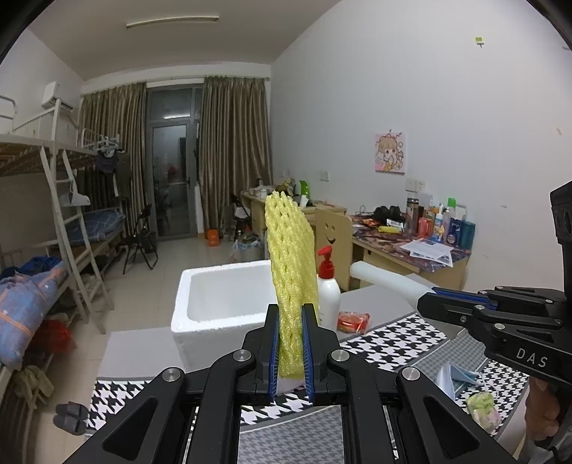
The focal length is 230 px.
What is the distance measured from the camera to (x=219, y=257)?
9.470ft

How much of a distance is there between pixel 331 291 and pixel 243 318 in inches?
6.86

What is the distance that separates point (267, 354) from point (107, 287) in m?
2.753

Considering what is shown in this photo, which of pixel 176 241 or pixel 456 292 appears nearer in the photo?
pixel 456 292

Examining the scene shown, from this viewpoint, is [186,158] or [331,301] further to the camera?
[186,158]

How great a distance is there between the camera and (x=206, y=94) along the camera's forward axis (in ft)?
10.256

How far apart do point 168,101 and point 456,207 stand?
410.5cm

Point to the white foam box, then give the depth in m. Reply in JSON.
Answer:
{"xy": [220, 309], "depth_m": 0.384}

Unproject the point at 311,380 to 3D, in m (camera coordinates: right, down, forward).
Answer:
(0.009, 0.052, 0.069)

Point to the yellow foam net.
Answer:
(290, 275)

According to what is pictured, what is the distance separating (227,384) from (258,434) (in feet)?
0.902

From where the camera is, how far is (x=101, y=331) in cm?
125.0

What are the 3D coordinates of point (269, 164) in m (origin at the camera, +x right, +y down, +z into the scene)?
(-0.283, -1.143, 3.803)

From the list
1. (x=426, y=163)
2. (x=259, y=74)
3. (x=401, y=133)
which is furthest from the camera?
(x=259, y=74)

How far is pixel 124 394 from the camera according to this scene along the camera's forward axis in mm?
242

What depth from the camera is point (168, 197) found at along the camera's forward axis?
11.408ft

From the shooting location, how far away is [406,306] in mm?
531

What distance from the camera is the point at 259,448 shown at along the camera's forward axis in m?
0.199

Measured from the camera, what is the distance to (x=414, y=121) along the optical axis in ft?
4.158
